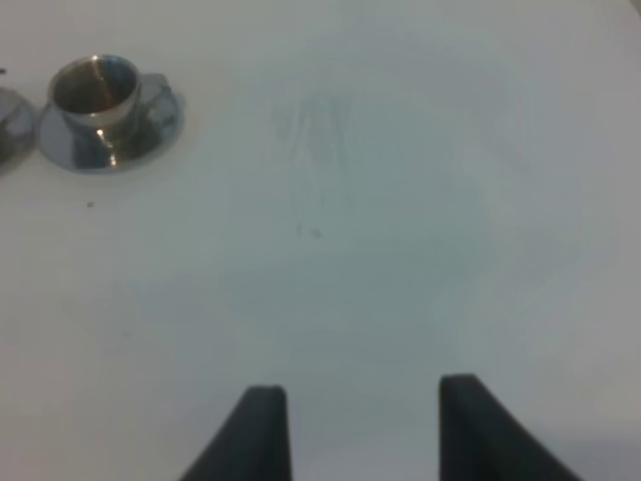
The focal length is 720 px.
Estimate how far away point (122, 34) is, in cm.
56.4
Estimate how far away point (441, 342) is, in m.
0.38
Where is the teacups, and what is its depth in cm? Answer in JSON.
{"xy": [106, 104], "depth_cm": 48.9}
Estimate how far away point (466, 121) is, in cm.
48.6
